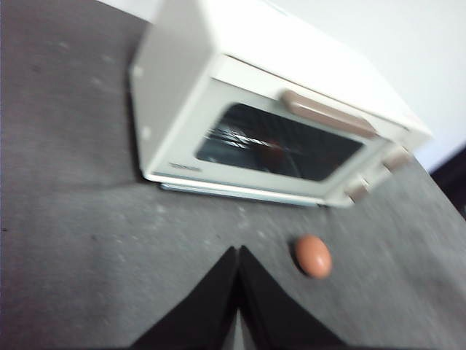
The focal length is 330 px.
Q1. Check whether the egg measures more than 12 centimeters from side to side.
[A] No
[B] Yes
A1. A

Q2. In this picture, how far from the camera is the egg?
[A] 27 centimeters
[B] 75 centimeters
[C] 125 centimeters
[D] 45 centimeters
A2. D

